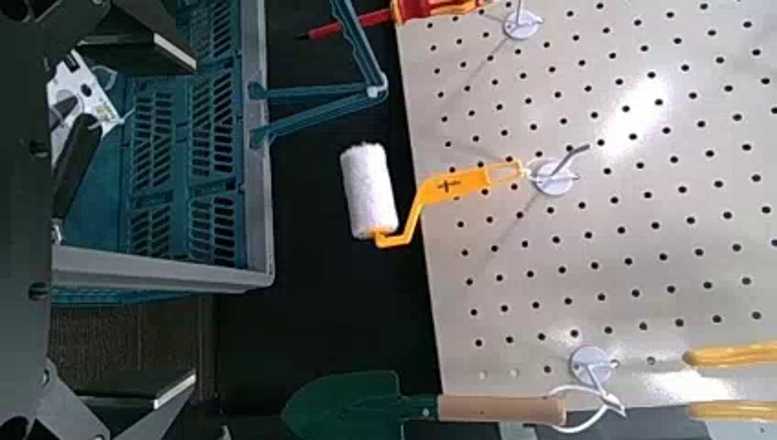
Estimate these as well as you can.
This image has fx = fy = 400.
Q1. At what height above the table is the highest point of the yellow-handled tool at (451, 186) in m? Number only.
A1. 0.069

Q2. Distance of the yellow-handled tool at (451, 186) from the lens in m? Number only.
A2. 0.359

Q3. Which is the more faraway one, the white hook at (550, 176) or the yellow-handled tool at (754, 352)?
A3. white hook

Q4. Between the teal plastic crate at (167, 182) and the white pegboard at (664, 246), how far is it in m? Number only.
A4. 0.451

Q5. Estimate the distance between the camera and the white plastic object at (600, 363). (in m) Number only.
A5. 0.350

